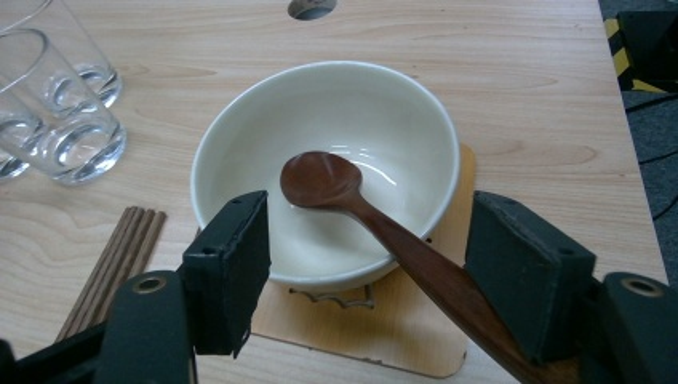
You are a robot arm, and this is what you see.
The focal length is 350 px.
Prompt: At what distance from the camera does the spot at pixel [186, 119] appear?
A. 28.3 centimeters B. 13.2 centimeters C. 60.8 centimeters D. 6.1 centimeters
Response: A. 28.3 centimeters

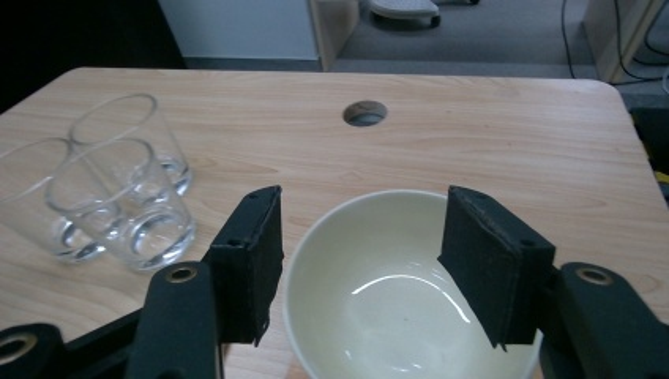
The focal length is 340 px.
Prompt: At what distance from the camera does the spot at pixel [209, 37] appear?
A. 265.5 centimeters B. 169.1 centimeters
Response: B. 169.1 centimeters

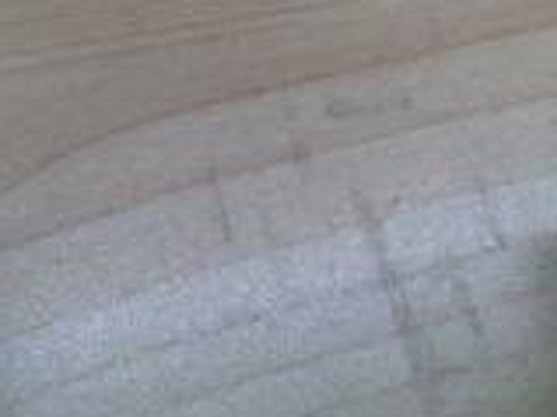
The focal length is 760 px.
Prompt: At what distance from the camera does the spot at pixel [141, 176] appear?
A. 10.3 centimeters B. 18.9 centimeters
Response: A. 10.3 centimeters

